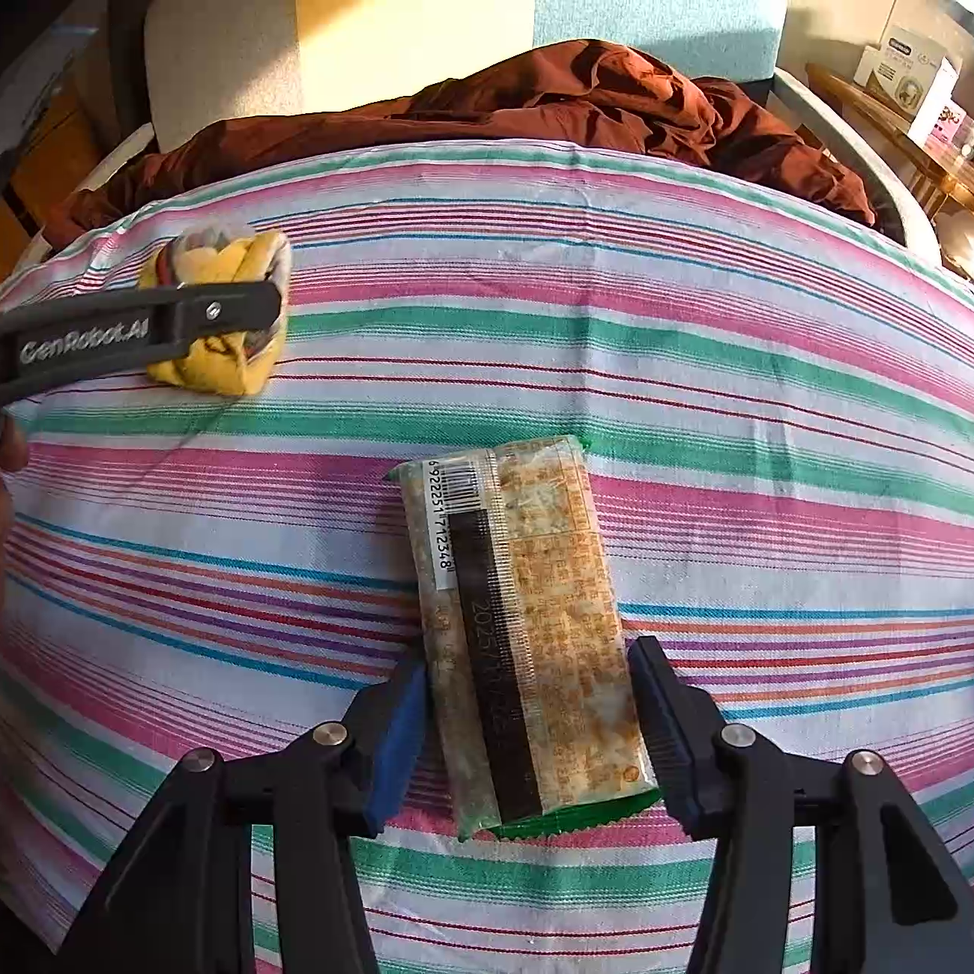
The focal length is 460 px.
I need the width of the packet at x=523, y=622. approximately 4.8 cm
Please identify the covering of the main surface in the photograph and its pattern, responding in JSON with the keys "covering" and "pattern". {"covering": "cloth", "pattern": "multicoloured stripes"}
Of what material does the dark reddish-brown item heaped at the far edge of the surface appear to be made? Crumpled fabric.
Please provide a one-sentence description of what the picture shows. A black gripper is positioned around a wrapped packet bearing a barcode on a striped cloth, with a yellow bundle and part of another black device to the left and a seat in the background.
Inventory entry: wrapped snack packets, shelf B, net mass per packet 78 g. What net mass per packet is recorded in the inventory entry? The recorded net mass per packet is 78 g.
